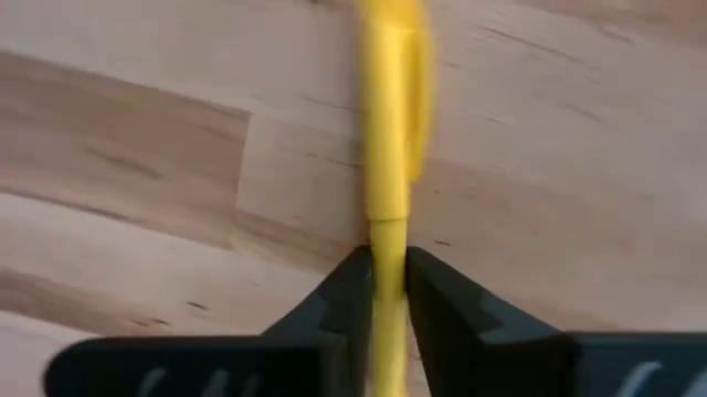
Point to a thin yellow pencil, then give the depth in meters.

(x=389, y=131), 0.09 m

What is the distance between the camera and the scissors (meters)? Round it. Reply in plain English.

No scissors in view, so I can't say.

